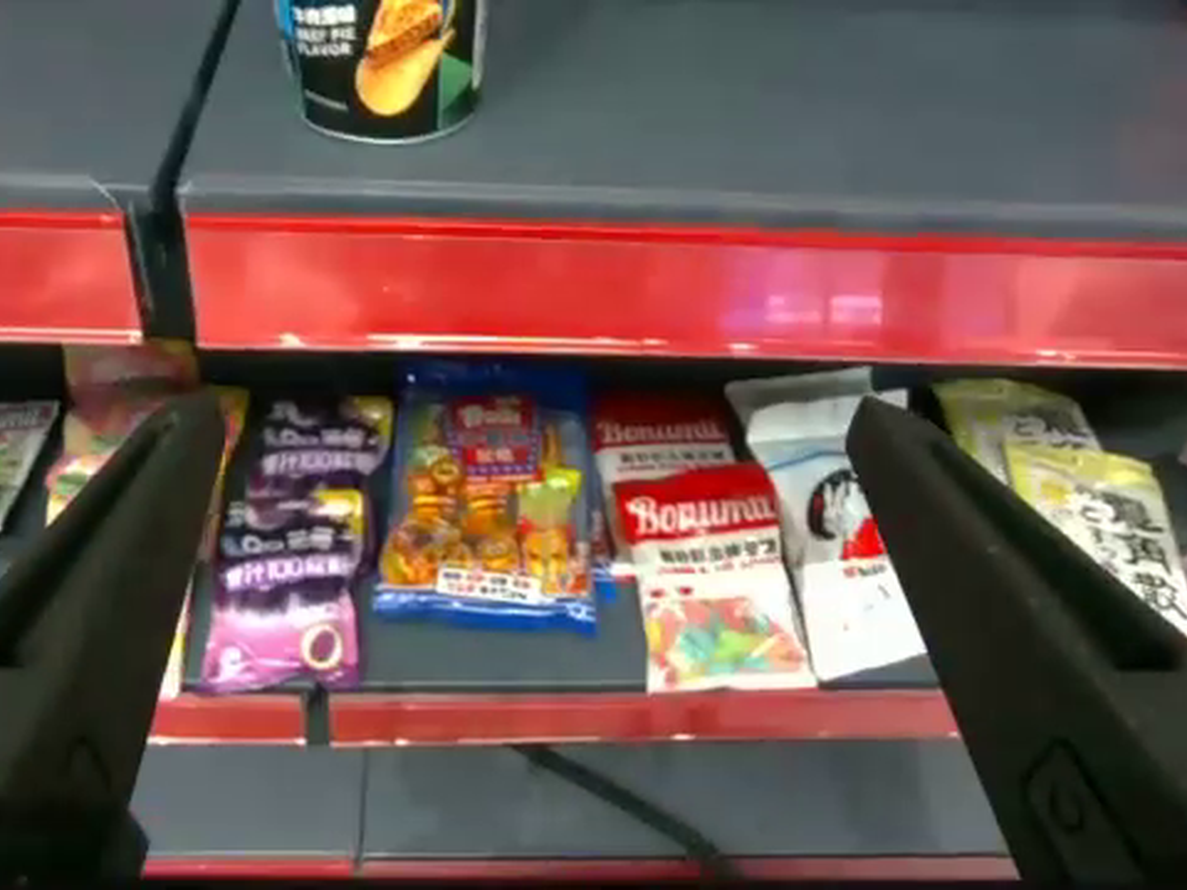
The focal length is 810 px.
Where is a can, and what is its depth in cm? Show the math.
Location: (379, 53)
Edges: (290, 71), (480, 71)
Size in pixels = 480 - 290 = 190 px
Actual size ~ 5.8 cm
Depth = focal length * actual size / size in pixels = 810 * 5.8 / 190 = 24.7 cm
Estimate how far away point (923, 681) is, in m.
0.593
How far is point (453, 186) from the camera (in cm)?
23.9
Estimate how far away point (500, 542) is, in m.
0.597
